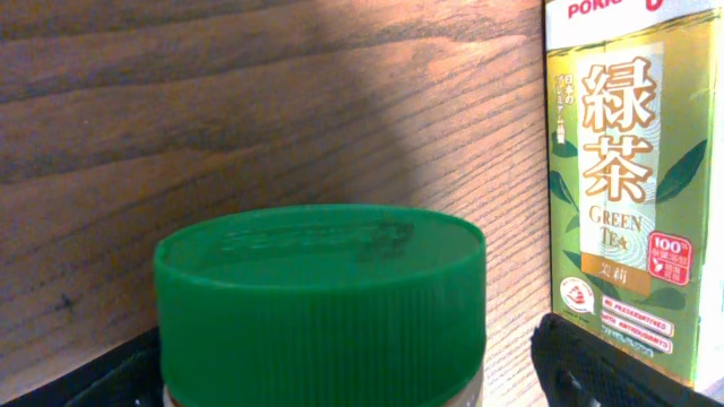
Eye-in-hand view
Prompt: What move in the gripper's own frame would carry the fingertips to the jar at (x=322, y=295), in centimeters? Roughly is fine. Answer in a sentence.
Response: It's 1 centimeter left, 4 centimeters up and 3 centimeters back.

